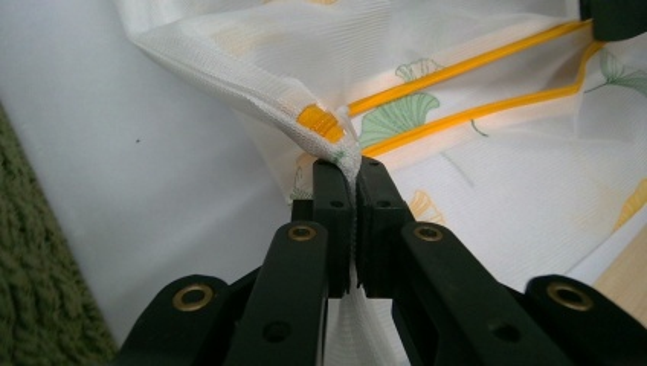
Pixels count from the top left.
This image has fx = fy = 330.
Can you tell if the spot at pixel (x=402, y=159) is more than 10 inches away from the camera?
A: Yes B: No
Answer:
B
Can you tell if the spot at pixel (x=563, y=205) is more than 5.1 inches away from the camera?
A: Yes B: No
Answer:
A
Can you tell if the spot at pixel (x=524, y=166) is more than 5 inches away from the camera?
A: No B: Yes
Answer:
B
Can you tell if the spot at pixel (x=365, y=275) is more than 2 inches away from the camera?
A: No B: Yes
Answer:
B
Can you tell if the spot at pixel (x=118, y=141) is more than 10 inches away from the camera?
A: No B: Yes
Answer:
A
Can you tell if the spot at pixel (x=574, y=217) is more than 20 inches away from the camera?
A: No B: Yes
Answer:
A
